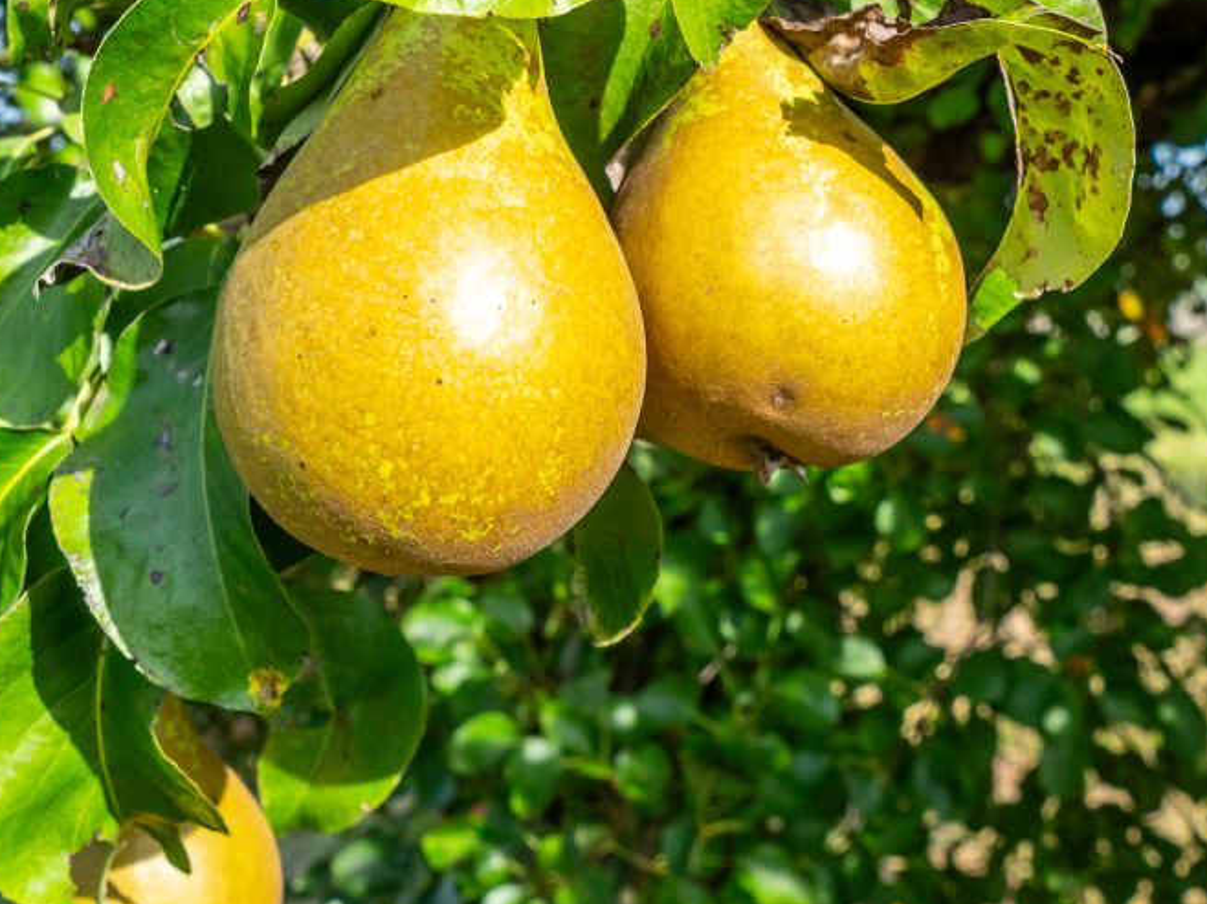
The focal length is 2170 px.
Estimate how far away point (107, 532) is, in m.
0.41
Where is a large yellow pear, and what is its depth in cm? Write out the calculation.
Position in the image: (431, 316)
Edge pixels: (415, 569), (454, 22)
Apparent size = √((454 - 415)² + (569 - 22)²) = 548 px
Real size ≈ 9.2 cm
Distance = focal length × real size / apparent size = 2170 × 9.2 / 548 = 36.4 cm
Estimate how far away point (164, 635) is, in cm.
40.6
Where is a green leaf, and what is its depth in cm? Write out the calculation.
Position in the image: (177, 527)
Edge pixels: (131, 332), (224, 708)
Apparent size = √((224 - 131)² + (708 - 332)²) = 387 px
Real size ≈ 7.4 cm
Distance = focal length × real size / apparent size = 2170 × 7.4 / 387 = 41.5 cm
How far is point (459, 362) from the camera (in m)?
0.35
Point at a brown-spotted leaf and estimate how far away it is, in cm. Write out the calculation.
Position in the image: (1044, 121)
Edge pixels: (863, 10), (1119, 239)
Apparent size = √((1119 - 863)² + (239 - 10)²) = 343 px
Real size ≈ 6.3 cm
Distance = focal length × real size / apparent size = 2170 × 6.3 / 343 = 39.9 cm
